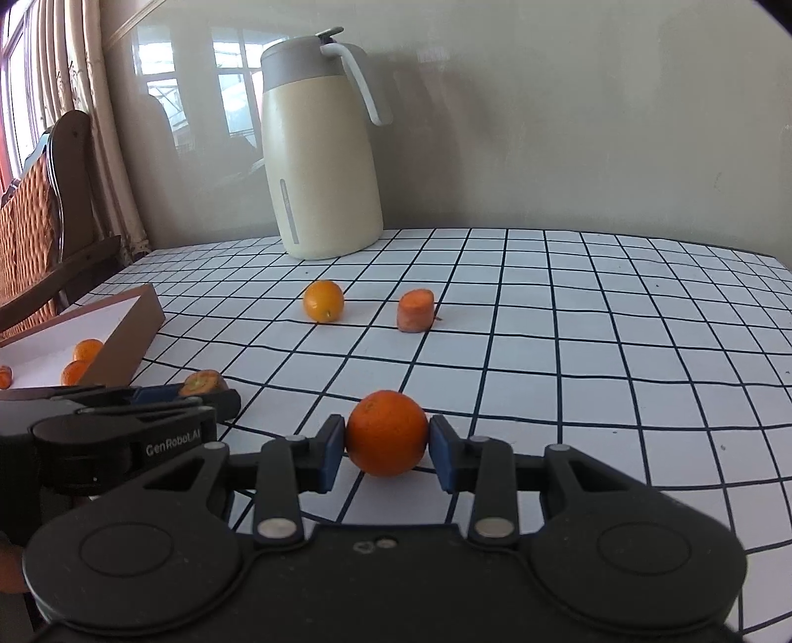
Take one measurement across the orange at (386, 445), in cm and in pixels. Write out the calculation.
Actual span: about 3.2 cm
Edges: (386, 390), (386, 476)
Span in pixels = 476 - 390 = 86 px
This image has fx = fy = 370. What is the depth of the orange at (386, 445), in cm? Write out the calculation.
Depth = focal length * actual span / span in pixels = 370 * 3.2 / 86 = 13.8 cm
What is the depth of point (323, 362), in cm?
25.7
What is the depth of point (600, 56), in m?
0.296
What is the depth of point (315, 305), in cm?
28.9
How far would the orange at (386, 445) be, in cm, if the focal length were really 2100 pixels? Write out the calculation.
Depth = focal length * actual span / span in pixels = 2100 * 3.2 / 86 = 78.1 cm
